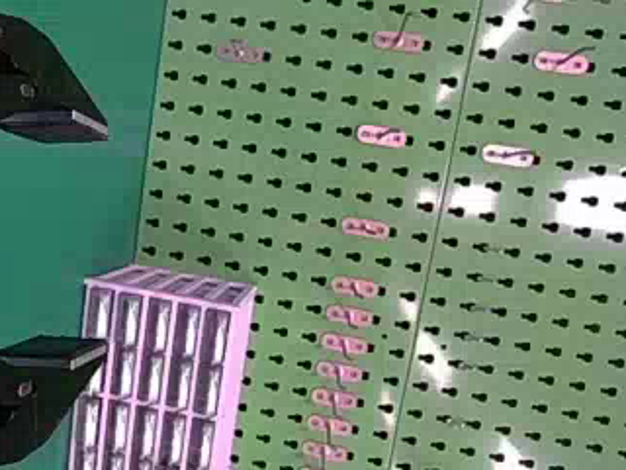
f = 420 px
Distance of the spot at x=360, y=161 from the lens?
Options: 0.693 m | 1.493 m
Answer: 0.693 m
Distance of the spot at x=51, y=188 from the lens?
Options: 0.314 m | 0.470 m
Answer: 0.470 m
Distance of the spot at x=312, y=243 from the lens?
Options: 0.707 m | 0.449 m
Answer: 0.707 m
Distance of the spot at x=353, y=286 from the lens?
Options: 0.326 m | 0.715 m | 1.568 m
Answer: 0.715 m
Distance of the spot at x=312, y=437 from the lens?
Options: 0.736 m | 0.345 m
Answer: 0.736 m
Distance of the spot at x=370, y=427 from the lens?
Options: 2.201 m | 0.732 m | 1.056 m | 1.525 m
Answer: 0.732 m
